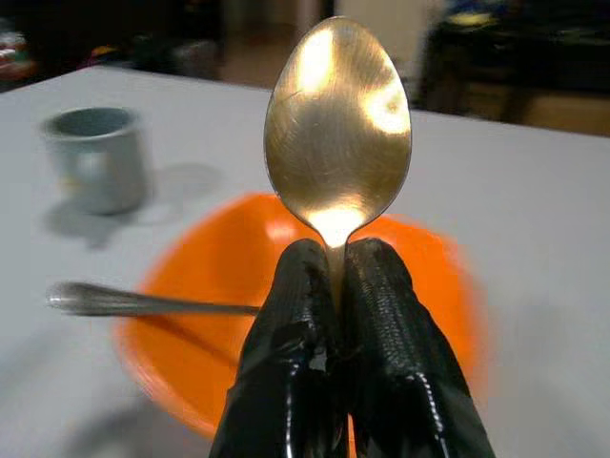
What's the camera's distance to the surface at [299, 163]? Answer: 0.113 m.
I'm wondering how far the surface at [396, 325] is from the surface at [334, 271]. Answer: 0.040 m.
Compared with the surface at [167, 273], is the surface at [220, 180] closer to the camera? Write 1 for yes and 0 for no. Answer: 0
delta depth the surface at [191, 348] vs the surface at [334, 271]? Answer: 0.114 m.
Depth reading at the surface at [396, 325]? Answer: 0.064 m.
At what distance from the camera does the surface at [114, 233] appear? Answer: 0.352 m.
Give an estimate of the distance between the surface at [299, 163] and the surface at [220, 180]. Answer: 0.335 m.
